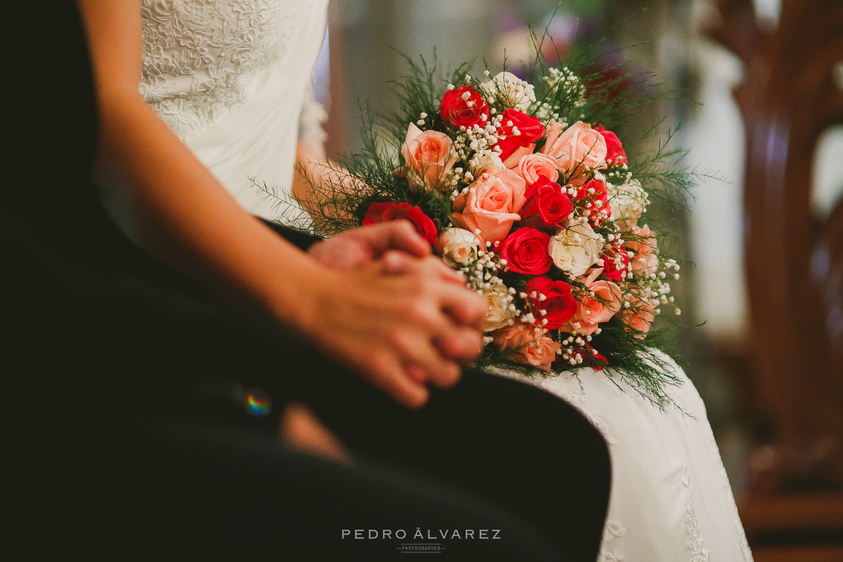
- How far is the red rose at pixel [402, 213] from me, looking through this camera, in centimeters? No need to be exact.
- 59cm.
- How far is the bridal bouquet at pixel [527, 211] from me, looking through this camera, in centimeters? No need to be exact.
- 59cm.
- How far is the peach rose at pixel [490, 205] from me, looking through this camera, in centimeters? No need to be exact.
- 58cm.
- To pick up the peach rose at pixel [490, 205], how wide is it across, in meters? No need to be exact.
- 0.06m.
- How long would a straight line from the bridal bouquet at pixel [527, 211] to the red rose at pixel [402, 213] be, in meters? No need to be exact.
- 0.09m.
